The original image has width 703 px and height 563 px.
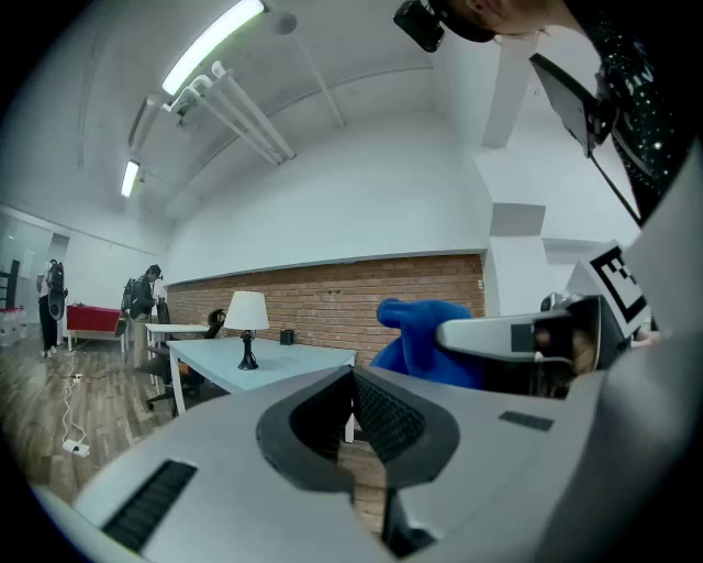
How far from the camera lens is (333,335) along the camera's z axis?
4.157 feet

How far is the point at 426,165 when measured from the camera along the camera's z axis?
1.102 metres

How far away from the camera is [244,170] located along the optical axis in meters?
1.982

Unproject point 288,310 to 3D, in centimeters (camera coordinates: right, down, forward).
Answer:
(-56.4, 25.2, 144.2)

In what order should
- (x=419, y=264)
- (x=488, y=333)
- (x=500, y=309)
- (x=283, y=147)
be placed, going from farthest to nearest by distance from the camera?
1. (x=283, y=147)
2. (x=419, y=264)
3. (x=500, y=309)
4. (x=488, y=333)

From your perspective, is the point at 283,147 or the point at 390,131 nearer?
the point at 390,131

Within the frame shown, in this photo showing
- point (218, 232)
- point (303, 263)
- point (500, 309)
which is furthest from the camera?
point (218, 232)

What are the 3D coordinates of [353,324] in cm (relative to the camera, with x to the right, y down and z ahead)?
(2.0, 32.0, 123.4)

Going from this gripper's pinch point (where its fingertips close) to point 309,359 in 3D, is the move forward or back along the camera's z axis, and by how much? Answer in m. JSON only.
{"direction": "forward", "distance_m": 0.834}

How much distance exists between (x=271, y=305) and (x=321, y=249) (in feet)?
2.496

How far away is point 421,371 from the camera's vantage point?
0.407ft

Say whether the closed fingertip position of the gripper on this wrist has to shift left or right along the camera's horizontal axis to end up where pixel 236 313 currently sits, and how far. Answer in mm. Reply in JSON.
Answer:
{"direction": "left", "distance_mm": 514}

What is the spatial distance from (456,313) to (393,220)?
3.665ft

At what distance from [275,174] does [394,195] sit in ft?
4.883

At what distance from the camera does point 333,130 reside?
151.9 centimetres

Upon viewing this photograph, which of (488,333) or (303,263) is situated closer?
(488,333)

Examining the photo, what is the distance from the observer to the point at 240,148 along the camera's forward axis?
1667 mm

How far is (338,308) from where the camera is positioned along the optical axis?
1.292 meters

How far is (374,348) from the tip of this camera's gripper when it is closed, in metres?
1.139

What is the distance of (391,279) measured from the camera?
119.8 centimetres

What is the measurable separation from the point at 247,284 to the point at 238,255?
33.3 centimetres

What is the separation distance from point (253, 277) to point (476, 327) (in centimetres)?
195.1

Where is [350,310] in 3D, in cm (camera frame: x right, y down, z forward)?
(0.3, 21.3, 125.8)

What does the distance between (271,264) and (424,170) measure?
1520 mm

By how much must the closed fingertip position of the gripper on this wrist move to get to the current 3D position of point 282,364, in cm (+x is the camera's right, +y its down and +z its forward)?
(-37.2, 38.7, 69.6)

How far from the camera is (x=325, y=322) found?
1307 millimetres

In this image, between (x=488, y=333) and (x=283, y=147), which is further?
(x=283, y=147)
